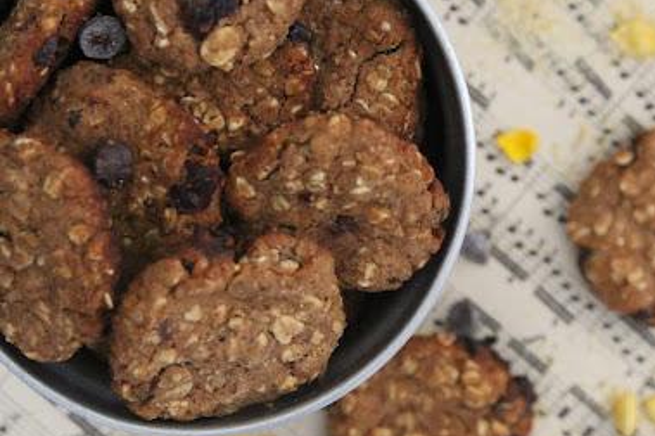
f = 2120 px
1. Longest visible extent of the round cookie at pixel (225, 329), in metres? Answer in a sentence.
It comes to about 0.05m.
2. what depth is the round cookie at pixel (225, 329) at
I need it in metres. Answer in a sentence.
It's roughly 0.43m from the lens.
